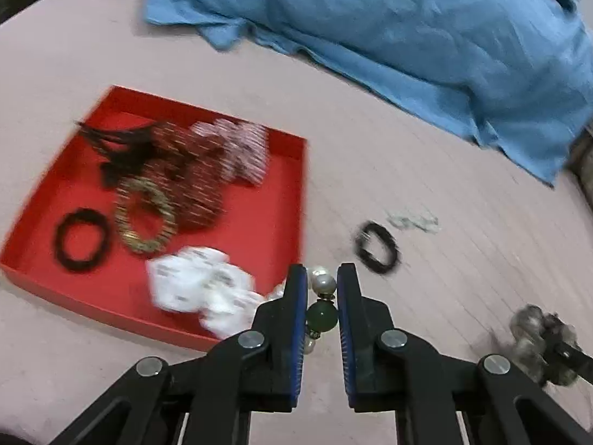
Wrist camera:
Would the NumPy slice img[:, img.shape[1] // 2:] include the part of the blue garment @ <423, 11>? yes
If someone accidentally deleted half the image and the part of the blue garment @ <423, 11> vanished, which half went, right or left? right
